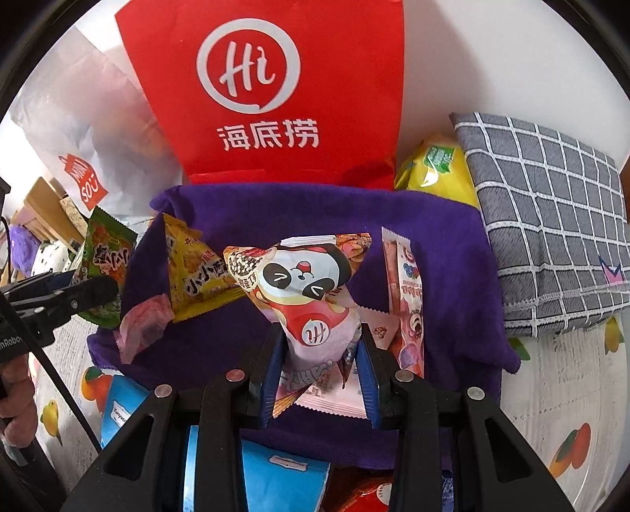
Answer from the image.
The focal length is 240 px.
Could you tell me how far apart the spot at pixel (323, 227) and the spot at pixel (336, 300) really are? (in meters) ~0.125 meters
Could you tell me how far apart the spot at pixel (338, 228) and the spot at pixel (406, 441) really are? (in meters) ~0.189 meters
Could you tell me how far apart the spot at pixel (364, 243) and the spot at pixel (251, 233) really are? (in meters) ~0.140 meters
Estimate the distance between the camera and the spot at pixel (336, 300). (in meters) ~0.109 meters
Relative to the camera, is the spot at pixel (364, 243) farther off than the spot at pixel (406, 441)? Yes
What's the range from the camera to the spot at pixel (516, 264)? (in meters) ~0.145 meters
